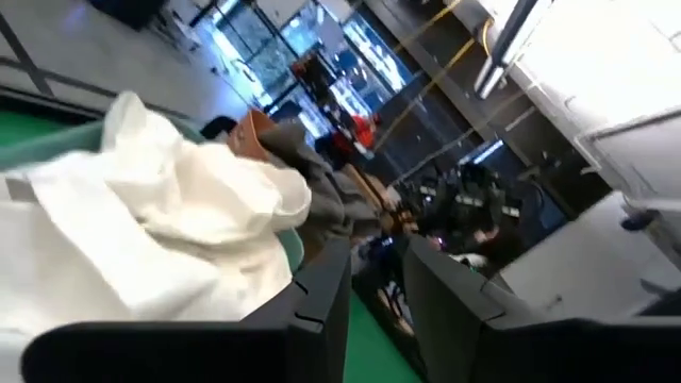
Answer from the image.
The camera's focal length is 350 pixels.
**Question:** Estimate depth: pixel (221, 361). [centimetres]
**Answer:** I'd estimate 3.6 cm.

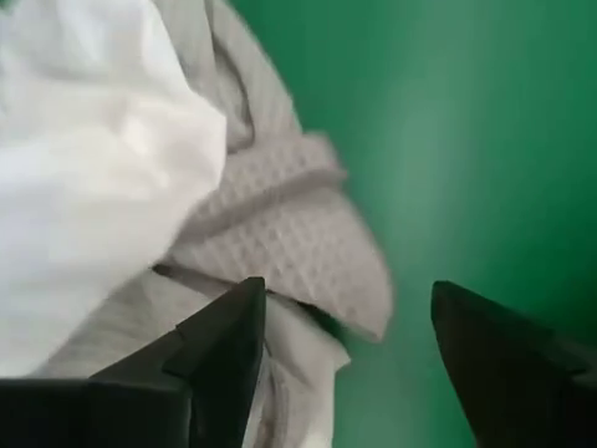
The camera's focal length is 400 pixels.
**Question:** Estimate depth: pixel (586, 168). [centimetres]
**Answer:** I'd estimate 20.4 cm.

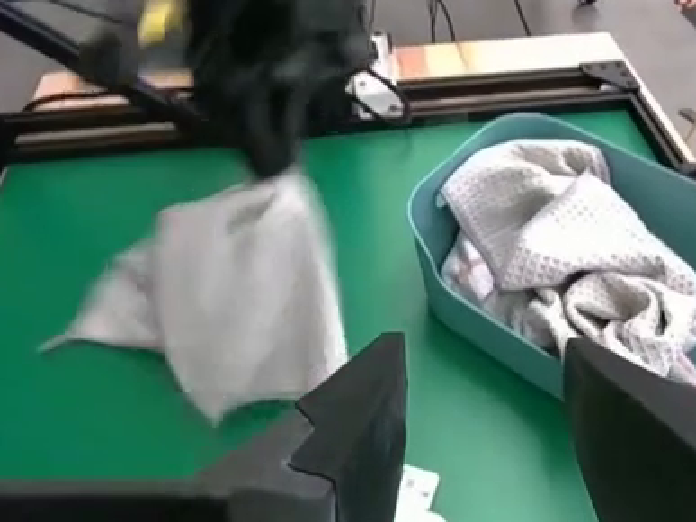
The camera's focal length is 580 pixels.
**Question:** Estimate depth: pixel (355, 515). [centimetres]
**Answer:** I'd estimate 6.6 cm.

